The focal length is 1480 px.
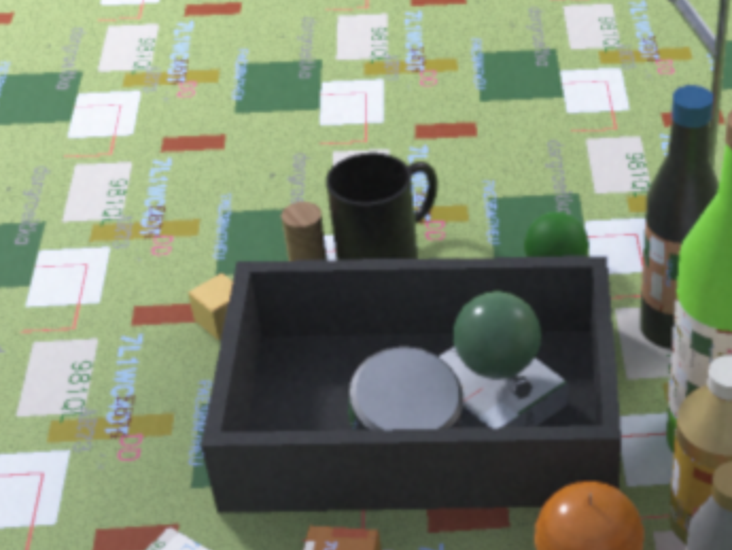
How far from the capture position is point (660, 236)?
1.136 m

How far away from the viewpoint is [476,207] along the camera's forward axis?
53.82 inches

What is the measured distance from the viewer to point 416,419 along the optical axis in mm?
1095

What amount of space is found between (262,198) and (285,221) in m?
0.131

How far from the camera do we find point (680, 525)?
104.7 centimetres

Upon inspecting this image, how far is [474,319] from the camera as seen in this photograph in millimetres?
1101

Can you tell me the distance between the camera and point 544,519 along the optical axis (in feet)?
3.321

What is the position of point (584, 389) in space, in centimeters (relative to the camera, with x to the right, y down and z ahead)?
(17.5, 9.2, 117.6)

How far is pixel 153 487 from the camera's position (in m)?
1.144

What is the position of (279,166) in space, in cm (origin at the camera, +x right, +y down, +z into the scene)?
(-8.1, -10.2, 143.6)

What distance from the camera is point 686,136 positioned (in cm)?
108.3

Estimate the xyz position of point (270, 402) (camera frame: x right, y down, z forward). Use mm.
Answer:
(-76, 102, 1197)

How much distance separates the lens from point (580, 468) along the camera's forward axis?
1.061 m
